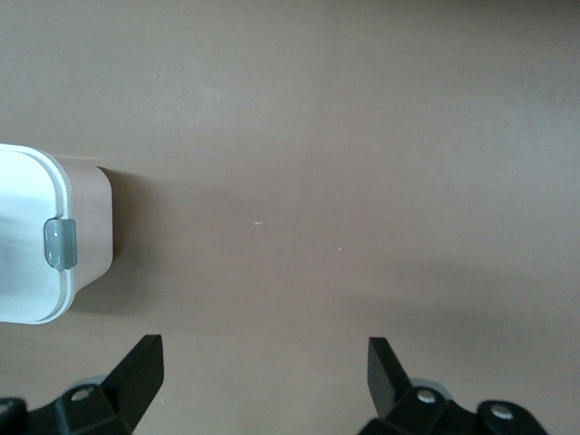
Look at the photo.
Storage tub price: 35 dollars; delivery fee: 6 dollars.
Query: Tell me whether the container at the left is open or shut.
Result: The container is shut.
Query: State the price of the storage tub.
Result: 35 dollars
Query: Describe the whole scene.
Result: A pale container with a white lid and a grey clip sits at the left edge, partly out of view, on a plain beige-grey surface. Two black gripper fingers reach in from the bottom of the photo. The rest of the surface is mostly empty, with a few tiny pale specks and soft shadows.
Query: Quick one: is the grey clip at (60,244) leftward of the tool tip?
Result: yes
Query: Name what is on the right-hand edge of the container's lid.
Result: A grey clip
